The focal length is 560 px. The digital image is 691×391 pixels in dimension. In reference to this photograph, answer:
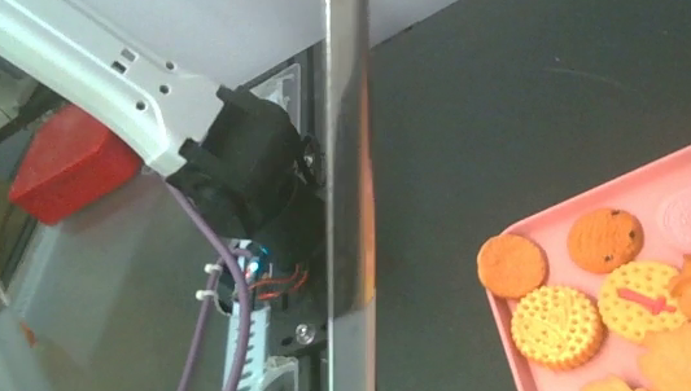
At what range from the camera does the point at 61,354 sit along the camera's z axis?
23.53 inches

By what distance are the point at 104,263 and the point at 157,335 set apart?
181mm

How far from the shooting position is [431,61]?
21.49 inches

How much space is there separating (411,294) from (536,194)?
110mm

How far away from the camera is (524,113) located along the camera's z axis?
17.20 inches

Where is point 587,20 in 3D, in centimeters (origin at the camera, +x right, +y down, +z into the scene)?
(20.3, -14.7, 45.9)

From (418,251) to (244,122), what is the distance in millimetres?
157

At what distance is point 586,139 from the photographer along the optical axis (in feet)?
1.28

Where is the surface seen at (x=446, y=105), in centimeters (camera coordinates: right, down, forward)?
(9.0, -8.0, 49.4)

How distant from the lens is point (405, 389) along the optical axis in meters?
0.36

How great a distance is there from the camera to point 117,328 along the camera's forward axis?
0.57m

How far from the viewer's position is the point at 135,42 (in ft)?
1.15

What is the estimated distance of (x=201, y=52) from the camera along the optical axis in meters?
0.70

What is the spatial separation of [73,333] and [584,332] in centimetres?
52.3

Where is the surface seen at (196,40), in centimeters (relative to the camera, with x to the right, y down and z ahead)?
(-18.7, -19.4, 69.0)

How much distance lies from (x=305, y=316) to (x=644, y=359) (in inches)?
9.06

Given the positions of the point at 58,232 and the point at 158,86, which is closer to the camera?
the point at 158,86

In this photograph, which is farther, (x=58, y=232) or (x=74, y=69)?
(x=58, y=232)

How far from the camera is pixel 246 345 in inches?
17.65

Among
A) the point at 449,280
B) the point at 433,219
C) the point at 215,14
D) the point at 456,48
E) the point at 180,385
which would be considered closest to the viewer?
the point at 449,280

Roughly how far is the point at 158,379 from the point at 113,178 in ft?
1.12

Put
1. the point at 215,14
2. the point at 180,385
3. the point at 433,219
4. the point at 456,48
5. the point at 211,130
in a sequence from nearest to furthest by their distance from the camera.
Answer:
the point at 211,130 → the point at 433,219 → the point at 180,385 → the point at 456,48 → the point at 215,14

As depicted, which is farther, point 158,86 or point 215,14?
point 215,14
